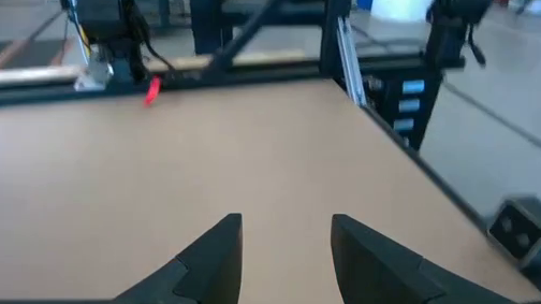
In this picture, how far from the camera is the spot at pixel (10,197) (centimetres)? 38.9 cm
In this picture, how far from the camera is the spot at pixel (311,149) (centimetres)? 47.8 cm
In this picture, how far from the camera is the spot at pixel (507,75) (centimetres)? 282.3 cm
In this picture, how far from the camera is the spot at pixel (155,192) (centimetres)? 40.0 cm
